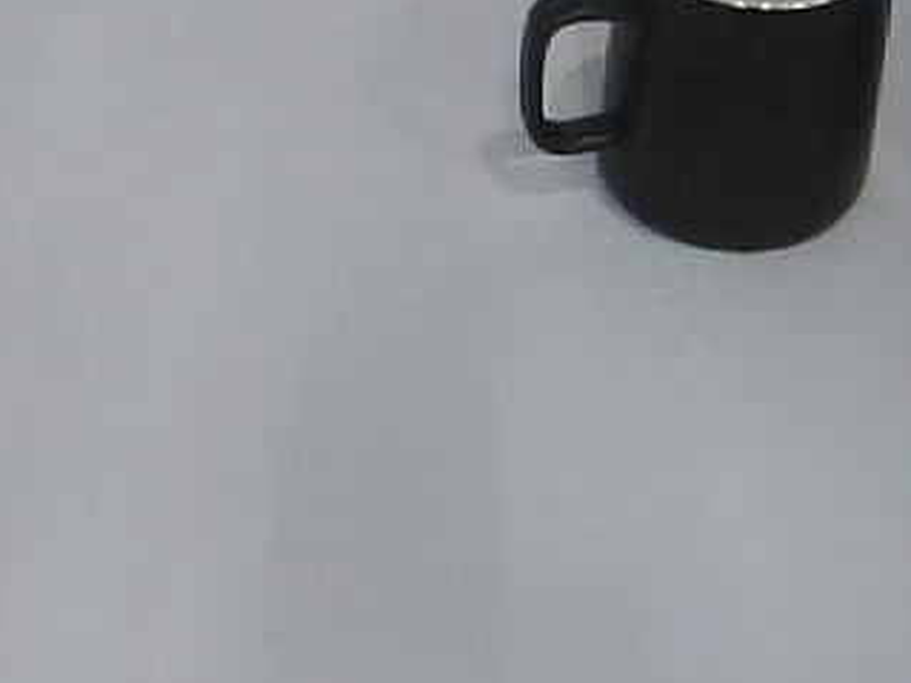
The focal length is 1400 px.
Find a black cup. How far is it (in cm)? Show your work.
Position in the image: (749, 4)
Opposite edges: (528, 28), (878, 78)
Size in pixels = sqrt((878 - 528)^2 + (78 - 28)^2) = 354 px
True size: about 10.4 cm
Distance from the camera = focal length * true size / size in pixels = 1400 * 10.4 / 354 = 41.1 cm
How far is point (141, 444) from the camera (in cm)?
38.5
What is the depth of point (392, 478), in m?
0.378
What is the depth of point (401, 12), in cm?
54.1
